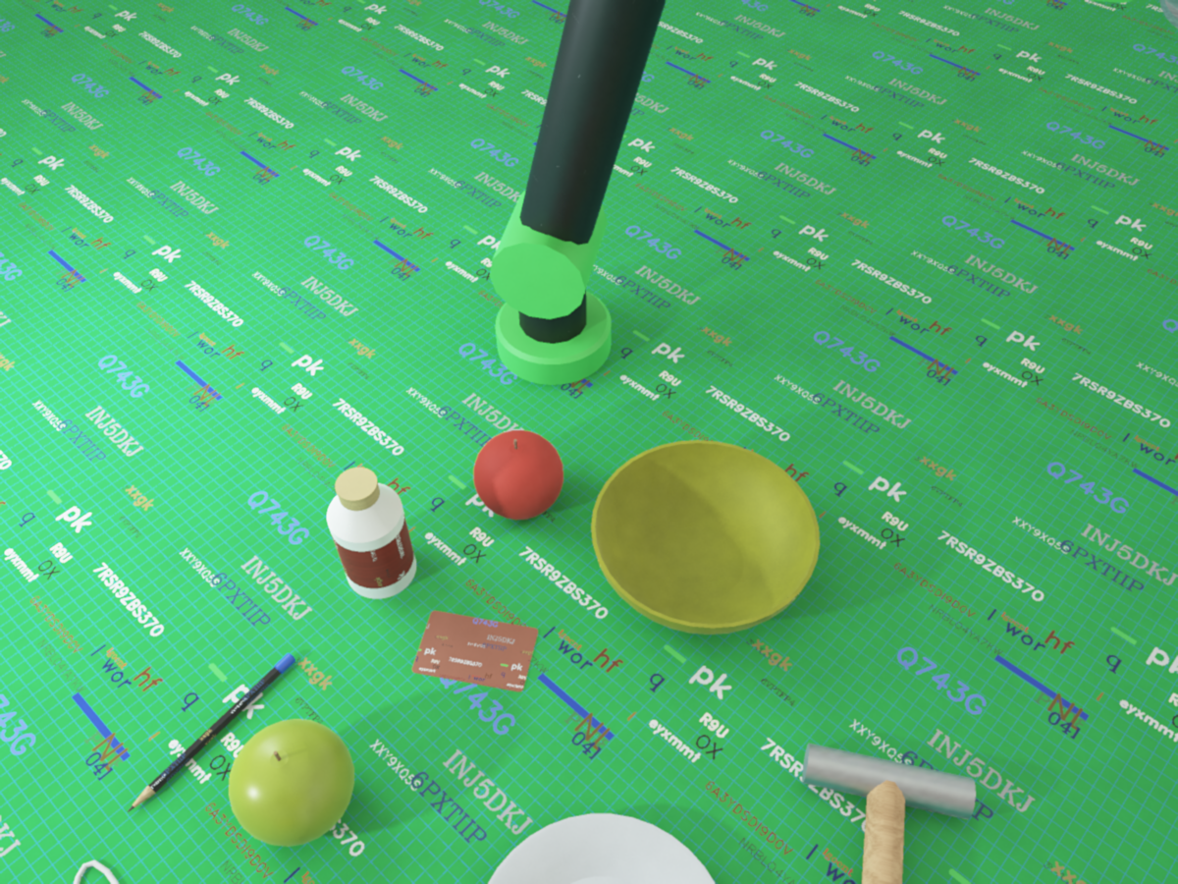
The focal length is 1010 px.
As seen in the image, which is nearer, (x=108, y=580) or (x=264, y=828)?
(x=264, y=828)

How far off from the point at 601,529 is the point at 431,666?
16.6 cm

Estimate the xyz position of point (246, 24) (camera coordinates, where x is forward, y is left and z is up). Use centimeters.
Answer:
(138.2, 46.7, 57.1)

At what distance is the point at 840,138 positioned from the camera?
1.20 m

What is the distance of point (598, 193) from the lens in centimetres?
81.1

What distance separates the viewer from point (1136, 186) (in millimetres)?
1136

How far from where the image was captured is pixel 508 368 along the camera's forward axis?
95.4cm

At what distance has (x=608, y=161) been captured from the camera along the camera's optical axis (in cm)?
78.5

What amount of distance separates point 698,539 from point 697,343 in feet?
0.76

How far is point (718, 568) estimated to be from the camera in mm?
811

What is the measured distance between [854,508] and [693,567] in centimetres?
15.3

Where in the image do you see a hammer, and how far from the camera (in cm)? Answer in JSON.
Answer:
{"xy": [887, 801], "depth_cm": 66.9}

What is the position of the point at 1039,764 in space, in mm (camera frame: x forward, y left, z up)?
(710, -316, -226)

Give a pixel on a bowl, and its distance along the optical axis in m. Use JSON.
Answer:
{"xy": [705, 536], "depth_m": 0.831}

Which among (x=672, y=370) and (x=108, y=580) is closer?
(x=108, y=580)

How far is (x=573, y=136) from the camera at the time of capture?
2.481 feet

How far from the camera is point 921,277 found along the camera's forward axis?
1040mm

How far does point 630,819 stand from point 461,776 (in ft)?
0.41

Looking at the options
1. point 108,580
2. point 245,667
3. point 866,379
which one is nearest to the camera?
point 245,667
